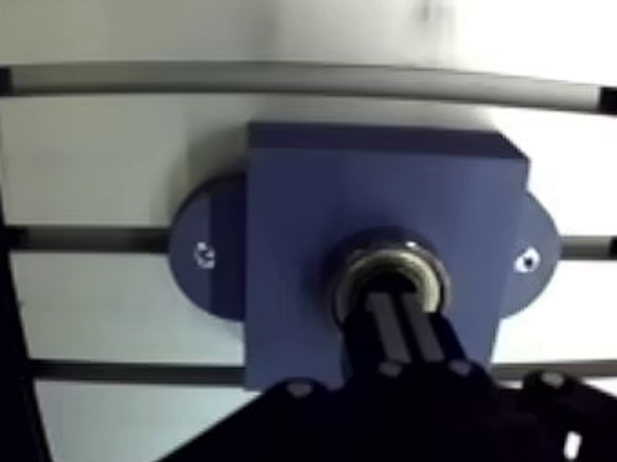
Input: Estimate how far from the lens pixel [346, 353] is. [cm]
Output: 16.2cm
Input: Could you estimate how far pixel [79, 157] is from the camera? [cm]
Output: 19.5cm
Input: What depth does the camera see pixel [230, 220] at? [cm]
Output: 19.6cm
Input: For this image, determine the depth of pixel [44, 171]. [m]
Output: 0.196m
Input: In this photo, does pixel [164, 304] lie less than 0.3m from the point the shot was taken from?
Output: Yes
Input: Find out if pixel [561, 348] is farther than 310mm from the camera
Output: No
